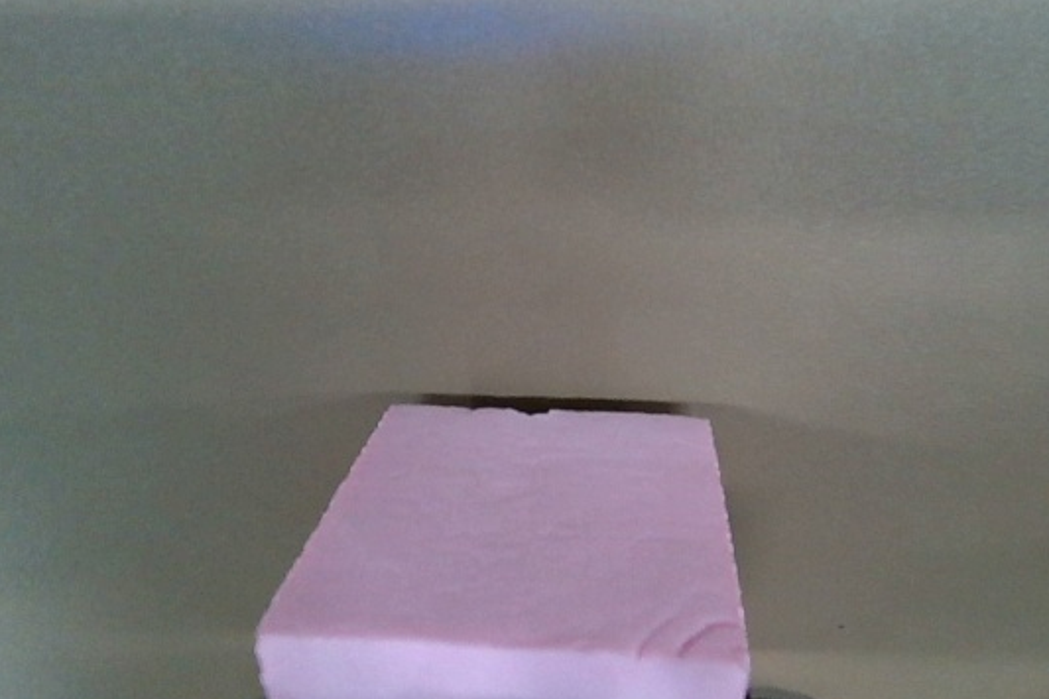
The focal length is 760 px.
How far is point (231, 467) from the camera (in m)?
0.166
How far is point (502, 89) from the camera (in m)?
0.125
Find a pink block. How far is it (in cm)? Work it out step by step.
Position in the image: (502, 644)
Opposite edges: (264, 618), (742, 618)
Size in the image = 742 - 264 = 478 px
True size ≈ 6.4 cm
Distance = focal length * true size / size in the image = 760 * 6.4 / 478 = 10.2 cm
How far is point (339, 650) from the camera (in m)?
0.098
